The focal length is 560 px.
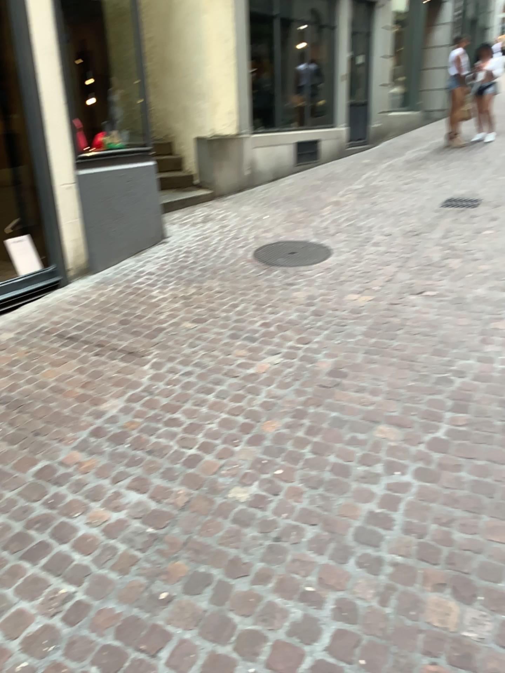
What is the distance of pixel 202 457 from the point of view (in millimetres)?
2494

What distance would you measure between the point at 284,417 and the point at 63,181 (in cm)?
301

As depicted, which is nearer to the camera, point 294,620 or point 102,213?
point 294,620

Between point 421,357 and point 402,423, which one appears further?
point 421,357

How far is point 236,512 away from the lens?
216 cm

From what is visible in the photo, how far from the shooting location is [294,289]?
4.25 meters

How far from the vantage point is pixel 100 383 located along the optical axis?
123 inches

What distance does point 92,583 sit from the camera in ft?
6.24

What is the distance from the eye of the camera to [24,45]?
4.12 metres

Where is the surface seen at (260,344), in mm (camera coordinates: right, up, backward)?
(56, -95, -3455)

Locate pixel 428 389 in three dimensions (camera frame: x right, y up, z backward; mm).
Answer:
(902, -305, -2834)

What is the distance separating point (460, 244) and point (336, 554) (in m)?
3.69

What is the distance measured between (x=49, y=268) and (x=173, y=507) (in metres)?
3.01

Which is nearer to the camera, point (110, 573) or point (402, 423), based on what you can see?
point (110, 573)

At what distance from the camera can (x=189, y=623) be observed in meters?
1.73

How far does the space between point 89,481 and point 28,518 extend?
0.28 meters

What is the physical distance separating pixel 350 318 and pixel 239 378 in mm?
1018

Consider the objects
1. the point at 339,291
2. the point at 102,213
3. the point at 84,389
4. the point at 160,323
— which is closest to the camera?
the point at 84,389

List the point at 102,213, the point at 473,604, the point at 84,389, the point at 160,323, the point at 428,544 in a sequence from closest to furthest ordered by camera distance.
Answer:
the point at 473,604, the point at 428,544, the point at 84,389, the point at 160,323, the point at 102,213

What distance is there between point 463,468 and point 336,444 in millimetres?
532

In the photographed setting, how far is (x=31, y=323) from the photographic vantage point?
397cm

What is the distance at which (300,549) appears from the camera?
1.96 meters

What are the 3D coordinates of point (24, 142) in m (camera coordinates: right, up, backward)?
(-1.76, 1.45, -4.31)
